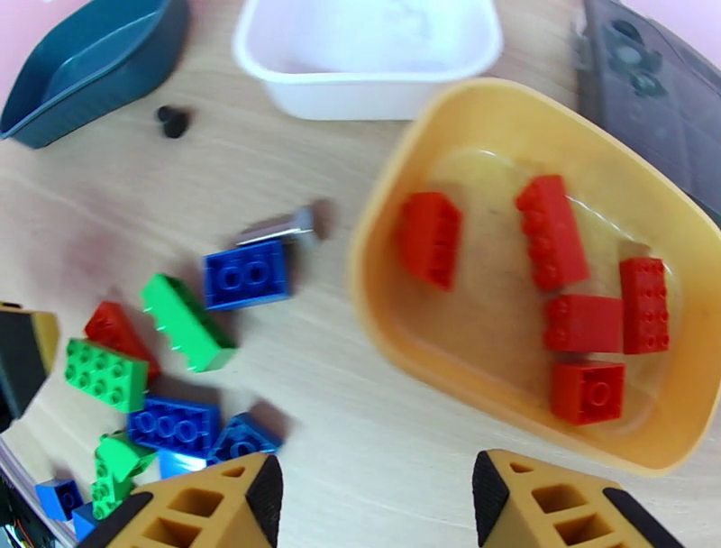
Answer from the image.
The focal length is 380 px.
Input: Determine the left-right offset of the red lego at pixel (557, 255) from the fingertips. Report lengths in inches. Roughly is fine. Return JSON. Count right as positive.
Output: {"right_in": 4}
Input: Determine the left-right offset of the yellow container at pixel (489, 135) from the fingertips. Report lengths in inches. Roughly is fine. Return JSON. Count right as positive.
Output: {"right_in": 3}
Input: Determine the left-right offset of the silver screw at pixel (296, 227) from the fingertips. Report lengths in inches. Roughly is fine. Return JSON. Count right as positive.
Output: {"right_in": -2}
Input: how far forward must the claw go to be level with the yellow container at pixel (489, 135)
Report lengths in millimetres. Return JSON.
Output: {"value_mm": 177}
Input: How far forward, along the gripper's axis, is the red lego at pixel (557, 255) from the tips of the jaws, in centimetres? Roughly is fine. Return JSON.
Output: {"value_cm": 12}
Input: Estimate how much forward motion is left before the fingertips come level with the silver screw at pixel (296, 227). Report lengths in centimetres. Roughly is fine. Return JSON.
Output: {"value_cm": 15}
